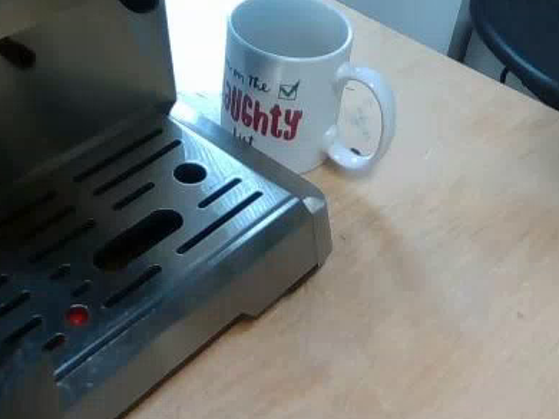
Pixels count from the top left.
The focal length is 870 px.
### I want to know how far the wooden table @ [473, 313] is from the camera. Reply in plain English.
Along the camera's viewing axis, the wooden table @ [473, 313] is 51.1 centimeters out.

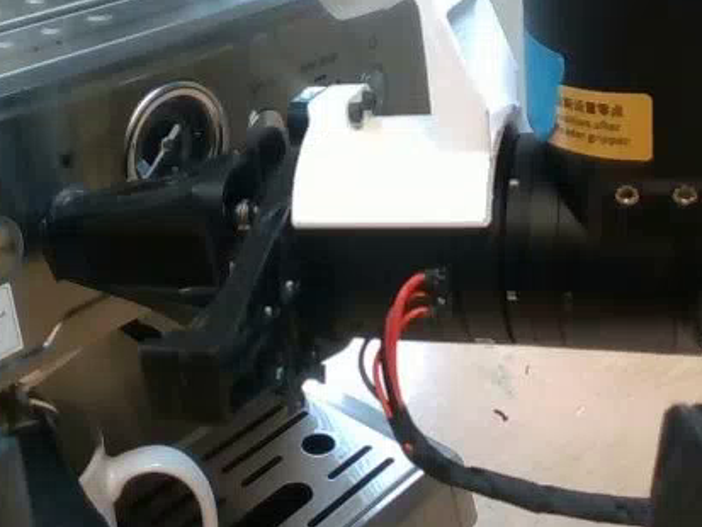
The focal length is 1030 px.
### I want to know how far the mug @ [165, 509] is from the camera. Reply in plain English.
Along the camera's viewing axis, the mug @ [165, 509] is 51.7 centimeters out.

